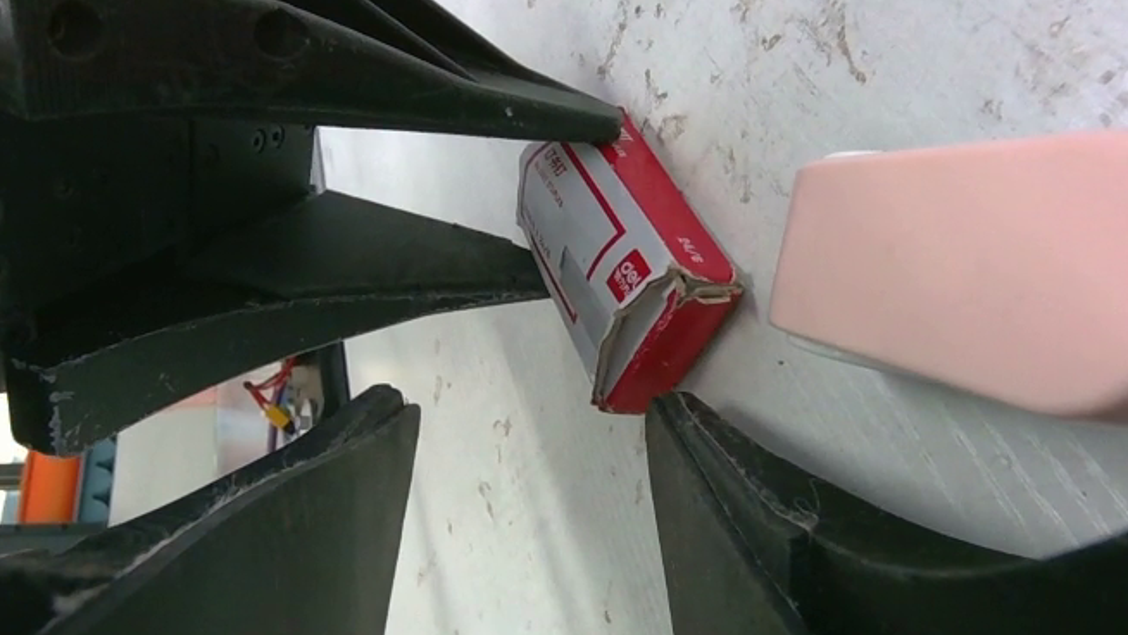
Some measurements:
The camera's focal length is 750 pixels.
Depth estimate for the box, please. (in centimetres) approx. 14.8 centimetres
Whats the length of the box
(in centimetres) approx. 5.6 centimetres
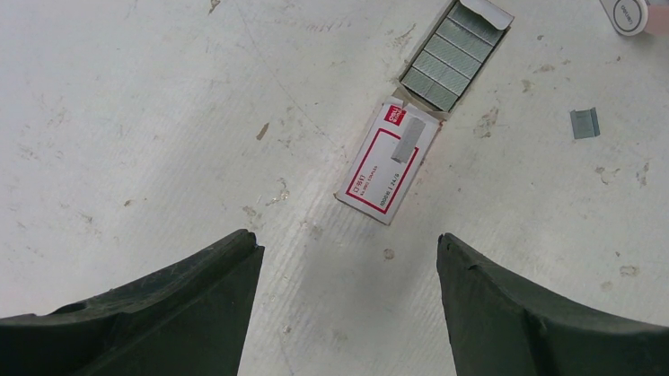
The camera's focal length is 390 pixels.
Depth estimate for the small pink-and-white stapler, please. (in centimetres) approx. 21.7 centimetres
Whats the length of the red-and-white box
(in centimetres) approx. 6.6 centimetres
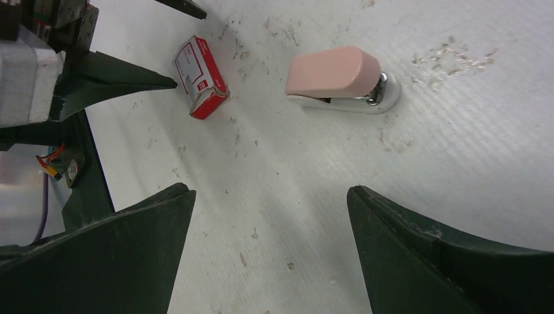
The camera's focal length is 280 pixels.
Depth estimate for the box, please. (in centimetres) approx. 24.0 centimetres
